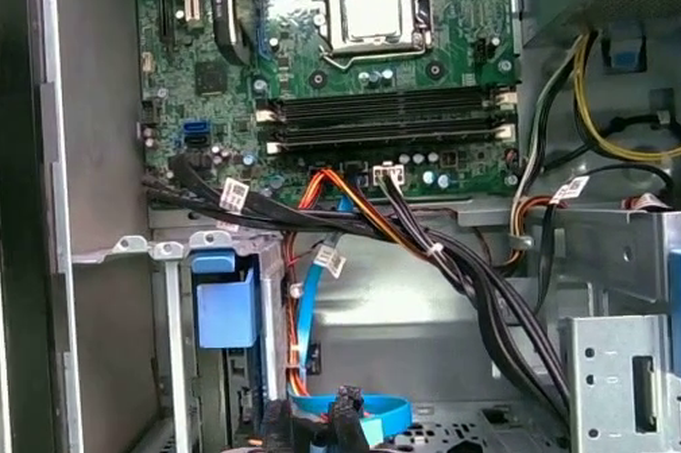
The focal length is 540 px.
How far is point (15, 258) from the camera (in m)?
0.21
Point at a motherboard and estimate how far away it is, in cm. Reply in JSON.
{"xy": [324, 24], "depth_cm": 34.8}
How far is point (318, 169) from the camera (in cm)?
32.5
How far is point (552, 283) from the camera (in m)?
0.29
